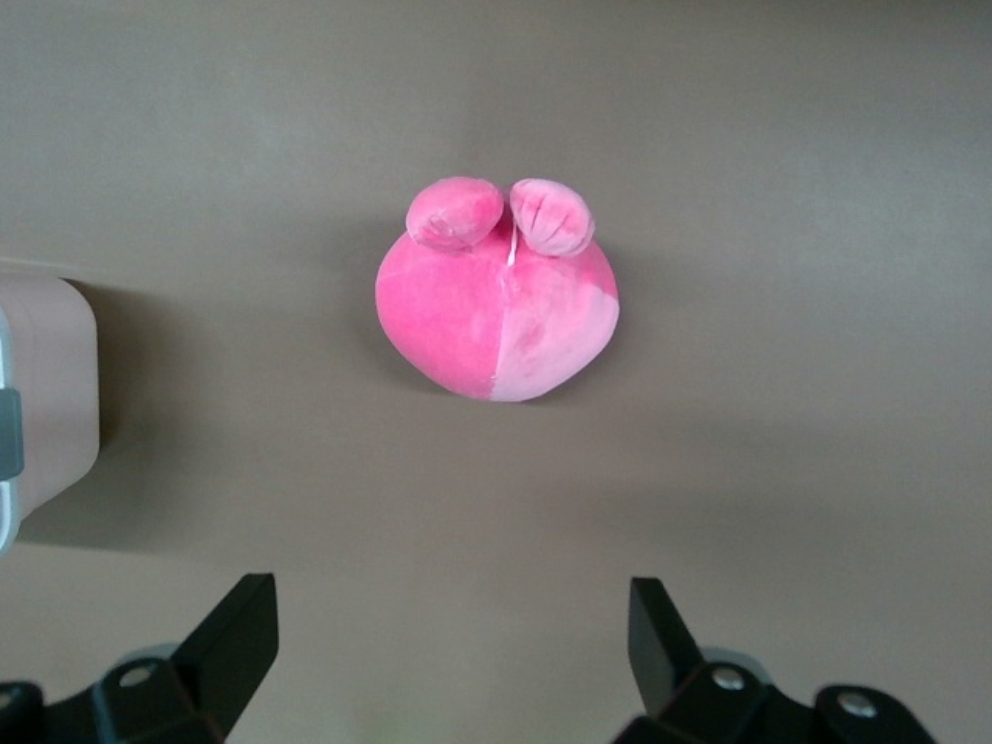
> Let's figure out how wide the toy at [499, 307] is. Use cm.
18.2cm
